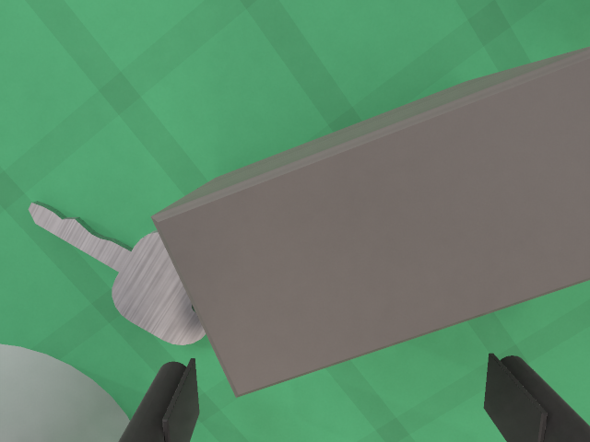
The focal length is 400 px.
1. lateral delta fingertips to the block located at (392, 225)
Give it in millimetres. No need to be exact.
Right by 2 mm.
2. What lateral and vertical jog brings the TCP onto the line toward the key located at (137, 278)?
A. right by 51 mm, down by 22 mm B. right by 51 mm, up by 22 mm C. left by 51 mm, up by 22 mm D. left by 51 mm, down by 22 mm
C
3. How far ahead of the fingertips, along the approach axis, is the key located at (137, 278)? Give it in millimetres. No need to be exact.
11 mm.
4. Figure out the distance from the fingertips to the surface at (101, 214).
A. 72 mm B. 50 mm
A
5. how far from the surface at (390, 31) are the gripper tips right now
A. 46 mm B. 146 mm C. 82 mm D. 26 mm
C
